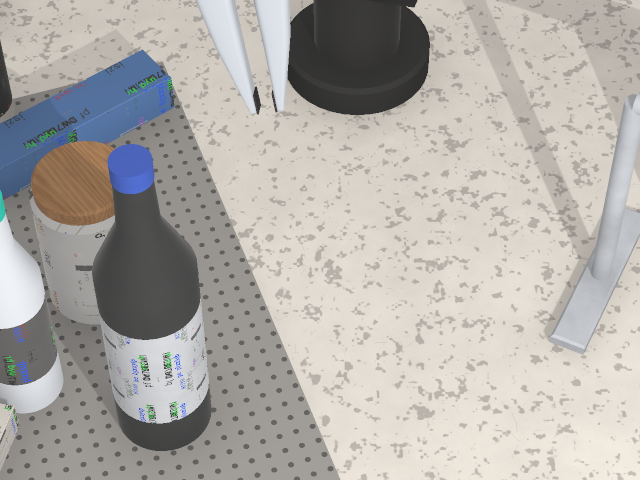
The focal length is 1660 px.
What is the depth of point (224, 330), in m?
1.389
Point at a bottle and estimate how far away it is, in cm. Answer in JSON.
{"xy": [150, 313], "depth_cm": 117.5}
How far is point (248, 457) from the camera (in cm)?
131.0
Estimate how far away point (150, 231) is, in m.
1.143
